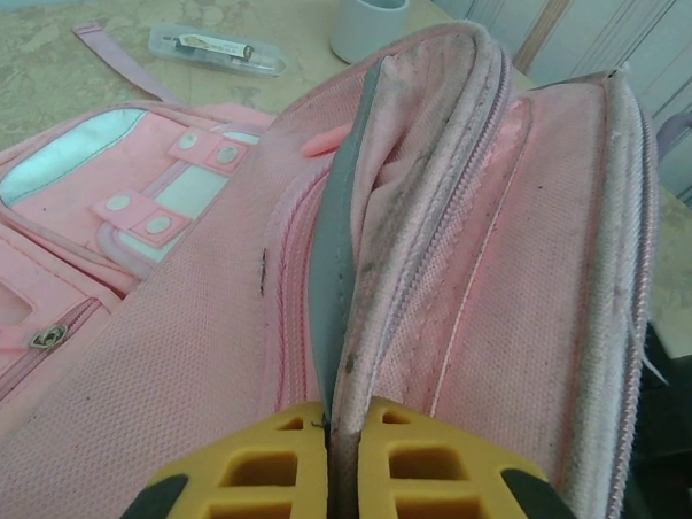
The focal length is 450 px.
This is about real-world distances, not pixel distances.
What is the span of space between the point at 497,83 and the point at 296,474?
3.98 inches

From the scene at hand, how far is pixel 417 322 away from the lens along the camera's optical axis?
10.0cm

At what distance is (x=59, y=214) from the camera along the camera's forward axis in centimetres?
25.2

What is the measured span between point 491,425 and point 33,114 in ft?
1.42

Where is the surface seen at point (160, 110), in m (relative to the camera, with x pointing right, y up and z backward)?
(-0.125, 0.100, -0.294)

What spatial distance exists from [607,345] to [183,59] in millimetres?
483

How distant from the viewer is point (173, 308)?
17.8 cm

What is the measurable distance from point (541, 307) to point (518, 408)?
22 millimetres

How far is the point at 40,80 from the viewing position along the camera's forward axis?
38.9 centimetres

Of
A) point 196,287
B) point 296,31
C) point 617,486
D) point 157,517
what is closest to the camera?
point 157,517

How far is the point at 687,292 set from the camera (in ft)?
1.46

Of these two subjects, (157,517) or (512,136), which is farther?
(512,136)

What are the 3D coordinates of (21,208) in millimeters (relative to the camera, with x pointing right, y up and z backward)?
(-187, 29, -250)

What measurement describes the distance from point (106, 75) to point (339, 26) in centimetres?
24.9

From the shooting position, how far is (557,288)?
0.10 metres

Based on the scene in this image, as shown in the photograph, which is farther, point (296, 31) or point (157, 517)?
point (296, 31)

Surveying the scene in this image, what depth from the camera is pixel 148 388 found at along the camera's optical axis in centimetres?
15.7

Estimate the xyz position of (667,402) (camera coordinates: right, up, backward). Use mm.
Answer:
(107, -47, -150)

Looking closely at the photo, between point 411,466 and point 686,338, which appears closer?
point 411,466

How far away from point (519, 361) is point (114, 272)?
209 mm

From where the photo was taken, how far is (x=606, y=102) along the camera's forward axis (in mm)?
116

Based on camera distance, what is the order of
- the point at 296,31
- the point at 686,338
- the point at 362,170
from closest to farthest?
the point at 362,170, the point at 686,338, the point at 296,31

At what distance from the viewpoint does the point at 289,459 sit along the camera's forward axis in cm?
7.1
